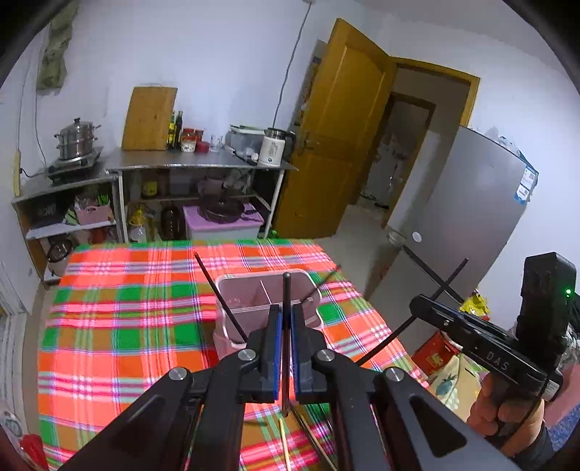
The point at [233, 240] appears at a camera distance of 625 mm.
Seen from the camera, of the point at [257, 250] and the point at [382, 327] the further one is the point at [257, 250].
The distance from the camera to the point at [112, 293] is 347 mm.
